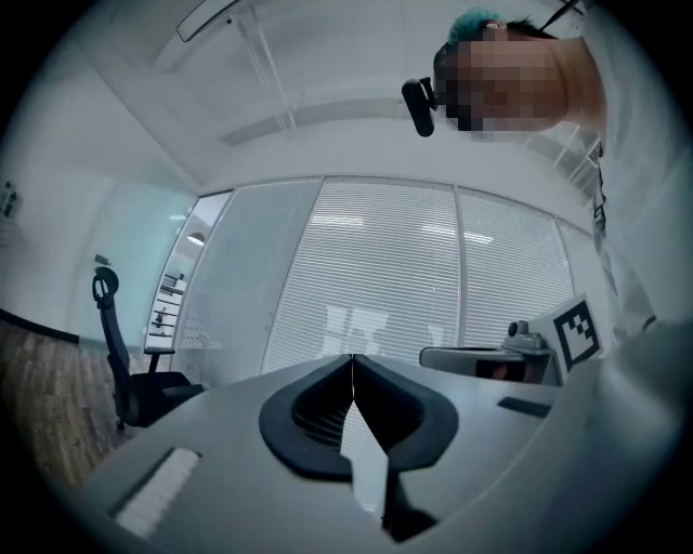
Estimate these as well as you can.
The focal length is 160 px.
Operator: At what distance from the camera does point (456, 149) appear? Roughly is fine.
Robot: 46 inches
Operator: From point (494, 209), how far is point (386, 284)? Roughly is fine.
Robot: 42 inches
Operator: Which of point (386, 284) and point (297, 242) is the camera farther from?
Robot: point (297, 242)
